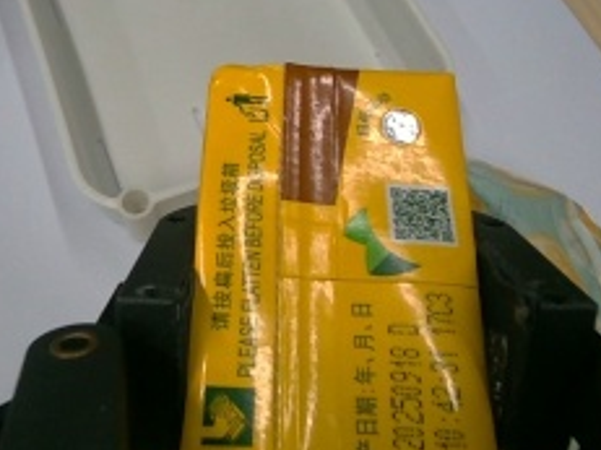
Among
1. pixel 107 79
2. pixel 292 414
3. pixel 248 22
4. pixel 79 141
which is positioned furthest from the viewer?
pixel 248 22

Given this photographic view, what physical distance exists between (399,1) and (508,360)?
0.294 metres

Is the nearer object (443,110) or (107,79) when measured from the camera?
(443,110)

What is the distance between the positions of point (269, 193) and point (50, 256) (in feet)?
0.775

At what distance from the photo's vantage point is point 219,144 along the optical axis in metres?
0.079

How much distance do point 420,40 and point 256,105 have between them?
0.266 meters

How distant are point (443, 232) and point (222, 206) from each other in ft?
0.098

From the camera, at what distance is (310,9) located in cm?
35.0

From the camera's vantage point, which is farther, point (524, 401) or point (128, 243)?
point (128, 243)

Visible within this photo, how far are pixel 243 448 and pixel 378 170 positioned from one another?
4.0 cm

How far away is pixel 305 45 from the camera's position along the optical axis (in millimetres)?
339

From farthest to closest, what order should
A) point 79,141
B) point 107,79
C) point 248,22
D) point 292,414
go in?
point 248,22
point 107,79
point 79,141
point 292,414

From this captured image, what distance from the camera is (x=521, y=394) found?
0.069m

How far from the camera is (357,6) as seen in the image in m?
0.352

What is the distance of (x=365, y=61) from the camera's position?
341mm

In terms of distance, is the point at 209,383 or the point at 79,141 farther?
the point at 79,141

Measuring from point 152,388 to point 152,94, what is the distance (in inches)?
10.74

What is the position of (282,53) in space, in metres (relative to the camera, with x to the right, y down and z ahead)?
(-0.011, -0.103, 0.335)

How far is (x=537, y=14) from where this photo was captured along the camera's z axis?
382 millimetres

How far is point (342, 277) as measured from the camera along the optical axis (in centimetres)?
7.3

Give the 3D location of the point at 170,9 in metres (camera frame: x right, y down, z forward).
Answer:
(-0.080, -0.132, 0.337)

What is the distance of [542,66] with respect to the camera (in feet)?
1.205

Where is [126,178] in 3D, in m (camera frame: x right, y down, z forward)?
(-0.093, -0.025, 0.295)
